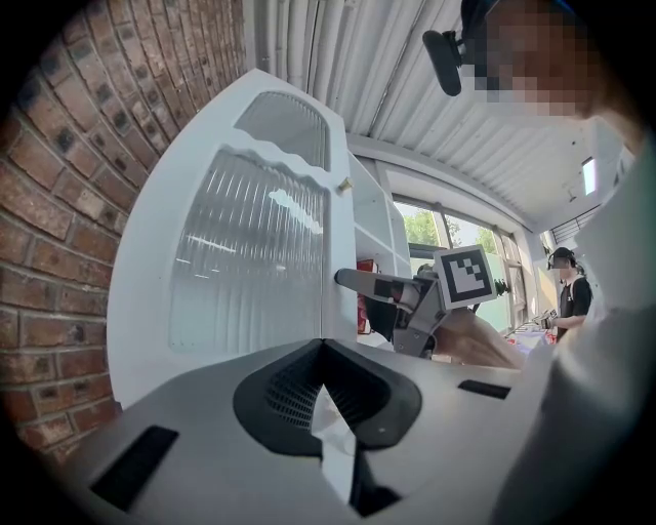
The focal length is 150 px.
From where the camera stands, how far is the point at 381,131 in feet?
4.03

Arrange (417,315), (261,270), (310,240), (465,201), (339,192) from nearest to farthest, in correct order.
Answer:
(417,315)
(261,270)
(310,240)
(339,192)
(465,201)

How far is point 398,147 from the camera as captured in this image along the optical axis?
1.34 metres

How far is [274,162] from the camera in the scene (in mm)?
204

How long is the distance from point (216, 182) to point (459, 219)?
9.226 feet

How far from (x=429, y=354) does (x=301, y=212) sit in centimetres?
25.1

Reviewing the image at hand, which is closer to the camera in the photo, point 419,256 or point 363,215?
point 363,215

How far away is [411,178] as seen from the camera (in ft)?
4.75

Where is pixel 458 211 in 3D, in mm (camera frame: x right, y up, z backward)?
(2014, 769, -1896)

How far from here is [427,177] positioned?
1.47 meters

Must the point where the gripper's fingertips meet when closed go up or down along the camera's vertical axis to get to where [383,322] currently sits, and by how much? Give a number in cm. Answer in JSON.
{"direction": "down", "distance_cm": 3.8}

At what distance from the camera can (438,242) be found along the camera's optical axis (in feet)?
5.66

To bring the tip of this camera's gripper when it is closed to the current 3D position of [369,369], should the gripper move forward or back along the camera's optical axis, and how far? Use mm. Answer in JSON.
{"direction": "back", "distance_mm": 48}

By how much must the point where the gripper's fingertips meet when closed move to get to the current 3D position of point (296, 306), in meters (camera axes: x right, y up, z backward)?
(-0.046, -0.002, -0.077)

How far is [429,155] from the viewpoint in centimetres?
141.2

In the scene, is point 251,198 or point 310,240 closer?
point 251,198

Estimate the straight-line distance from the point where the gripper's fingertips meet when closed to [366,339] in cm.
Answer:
37.8

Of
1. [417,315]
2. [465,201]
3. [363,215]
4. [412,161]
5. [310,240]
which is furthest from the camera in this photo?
[465,201]

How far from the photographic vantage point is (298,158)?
0.757ft

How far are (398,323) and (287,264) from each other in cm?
17.5

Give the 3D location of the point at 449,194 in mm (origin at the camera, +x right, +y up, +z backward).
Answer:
(1560, 864, -1585)

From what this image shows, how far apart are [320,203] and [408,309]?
0.666 ft

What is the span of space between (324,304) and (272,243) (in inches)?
4.15

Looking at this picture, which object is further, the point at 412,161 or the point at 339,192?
the point at 412,161

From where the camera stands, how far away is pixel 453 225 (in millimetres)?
1825

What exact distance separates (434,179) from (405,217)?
58.9 cm

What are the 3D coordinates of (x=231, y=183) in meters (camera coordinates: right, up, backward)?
(-0.123, 0.101, -0.167)
